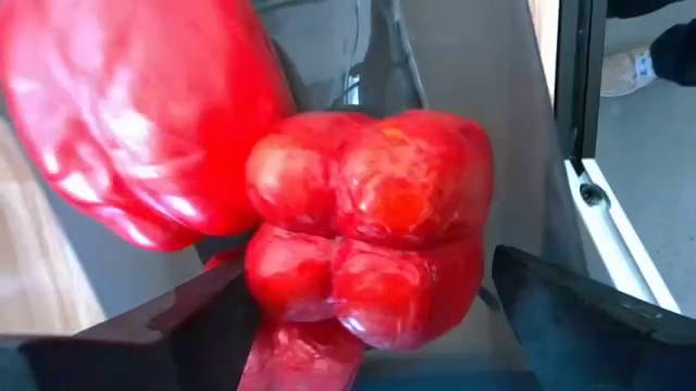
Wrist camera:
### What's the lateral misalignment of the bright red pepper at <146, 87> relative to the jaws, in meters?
left: 0.060

